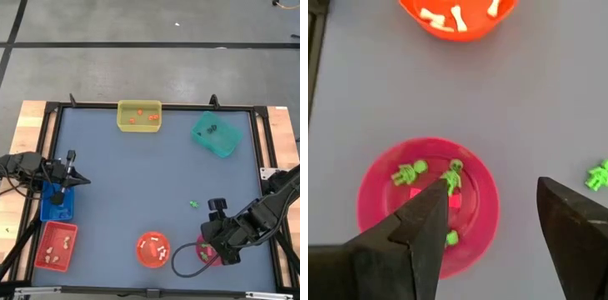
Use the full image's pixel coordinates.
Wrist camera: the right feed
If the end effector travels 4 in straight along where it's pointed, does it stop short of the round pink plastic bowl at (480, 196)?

yes

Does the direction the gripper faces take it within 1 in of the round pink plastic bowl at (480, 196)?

no

